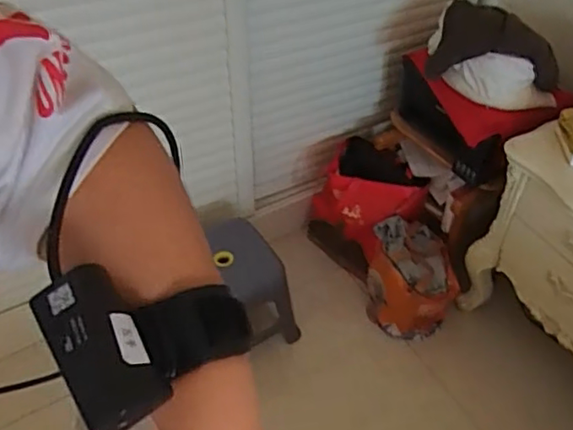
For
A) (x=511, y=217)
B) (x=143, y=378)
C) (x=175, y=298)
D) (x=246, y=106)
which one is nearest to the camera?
(x=143, y=378)

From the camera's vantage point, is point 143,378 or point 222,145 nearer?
point 143,378

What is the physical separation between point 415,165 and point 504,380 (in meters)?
0.659

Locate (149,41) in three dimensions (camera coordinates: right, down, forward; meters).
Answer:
(-0.287, -0.369, 1.317)

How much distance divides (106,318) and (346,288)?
1581 millimetres

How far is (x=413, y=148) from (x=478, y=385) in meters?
0.702

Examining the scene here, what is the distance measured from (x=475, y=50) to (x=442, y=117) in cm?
19.9

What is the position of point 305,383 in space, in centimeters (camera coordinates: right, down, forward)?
(5.7, 47.9, 173.3)

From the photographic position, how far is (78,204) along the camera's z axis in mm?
310

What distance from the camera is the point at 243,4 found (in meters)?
1.436

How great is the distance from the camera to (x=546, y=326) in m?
1.482

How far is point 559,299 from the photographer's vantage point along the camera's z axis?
1383 millimetres

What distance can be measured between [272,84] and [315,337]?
2.466 feet

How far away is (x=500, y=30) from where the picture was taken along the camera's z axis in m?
1.434

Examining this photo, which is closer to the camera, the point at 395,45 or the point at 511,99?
the point at 511,99

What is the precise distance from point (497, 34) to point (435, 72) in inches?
7.06

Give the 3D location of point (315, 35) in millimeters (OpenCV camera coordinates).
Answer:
(79, -481, 1603)

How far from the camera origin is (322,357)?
1.772 m

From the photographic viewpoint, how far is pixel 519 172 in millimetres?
1395

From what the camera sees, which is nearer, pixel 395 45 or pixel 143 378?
pixel 143 378

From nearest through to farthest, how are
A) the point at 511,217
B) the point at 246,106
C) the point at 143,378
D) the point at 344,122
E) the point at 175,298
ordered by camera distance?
the point at 143,378 < the point at 175,298 < the point at 511,217 < the point at 246,106 < the point at 344,122

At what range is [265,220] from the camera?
6.081 ft

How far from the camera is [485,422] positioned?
5.241ft
